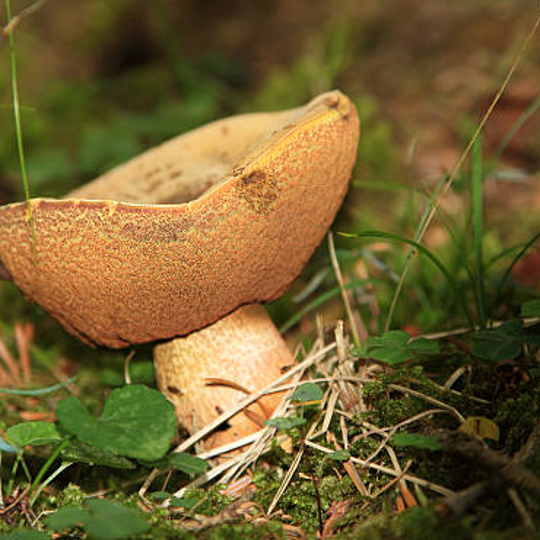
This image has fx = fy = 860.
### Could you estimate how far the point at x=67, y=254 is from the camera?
It's about 0.233 meters away.

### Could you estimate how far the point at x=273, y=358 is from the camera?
It's about 0.271 meters away.

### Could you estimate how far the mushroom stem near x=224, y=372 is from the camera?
It's about 0.267 meters away.

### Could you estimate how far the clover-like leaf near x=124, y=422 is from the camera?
It's about 0.230 meters away.

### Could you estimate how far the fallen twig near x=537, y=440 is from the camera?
It's about 0.208 meters away.

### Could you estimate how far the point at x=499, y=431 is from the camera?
It's about 0.229 meters away.

